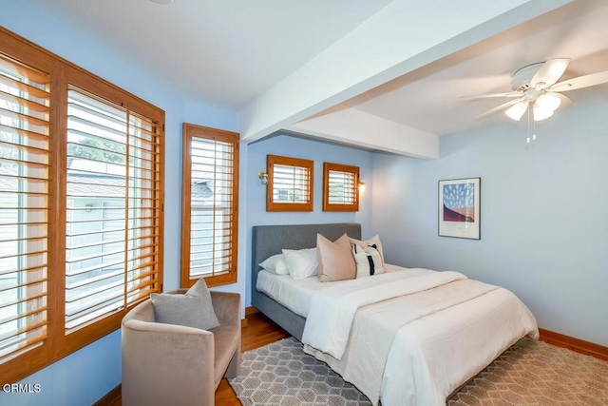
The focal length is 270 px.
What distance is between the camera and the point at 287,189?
3951mm

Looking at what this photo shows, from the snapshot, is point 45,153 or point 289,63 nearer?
point 45,153

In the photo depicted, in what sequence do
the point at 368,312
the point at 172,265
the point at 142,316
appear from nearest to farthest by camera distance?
the point at 142,316, the point at 368,312, the point at 172,265

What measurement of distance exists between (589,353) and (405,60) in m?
3.60

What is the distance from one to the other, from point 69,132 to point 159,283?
1402 mm

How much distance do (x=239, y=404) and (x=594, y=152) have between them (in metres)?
4.13

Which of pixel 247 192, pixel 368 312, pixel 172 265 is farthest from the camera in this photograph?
pixel 247 192

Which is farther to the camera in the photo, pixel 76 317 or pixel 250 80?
pixel 250 80

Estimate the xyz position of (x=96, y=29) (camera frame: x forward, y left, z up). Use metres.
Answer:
(1.67, 1.29, 1.07)

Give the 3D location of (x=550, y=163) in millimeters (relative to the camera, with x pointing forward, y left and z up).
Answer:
(3088, -2832, 458)

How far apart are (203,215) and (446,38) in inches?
101

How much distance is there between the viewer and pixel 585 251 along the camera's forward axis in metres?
2.84

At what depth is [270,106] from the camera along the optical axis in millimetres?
2506

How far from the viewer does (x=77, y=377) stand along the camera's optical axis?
1.72 m

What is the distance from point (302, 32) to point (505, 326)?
9.62ft

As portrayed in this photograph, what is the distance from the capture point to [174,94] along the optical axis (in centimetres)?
262

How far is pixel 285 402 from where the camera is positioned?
6.57 feet

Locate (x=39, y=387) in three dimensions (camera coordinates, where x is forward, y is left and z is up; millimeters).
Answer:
(1483, 1460, -1017)

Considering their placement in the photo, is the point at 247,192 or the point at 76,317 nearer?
the point at 76,317

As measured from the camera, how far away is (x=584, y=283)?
2846mm

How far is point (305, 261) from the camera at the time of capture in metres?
3.21

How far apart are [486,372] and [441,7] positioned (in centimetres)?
287

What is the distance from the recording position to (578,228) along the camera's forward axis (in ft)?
9.49
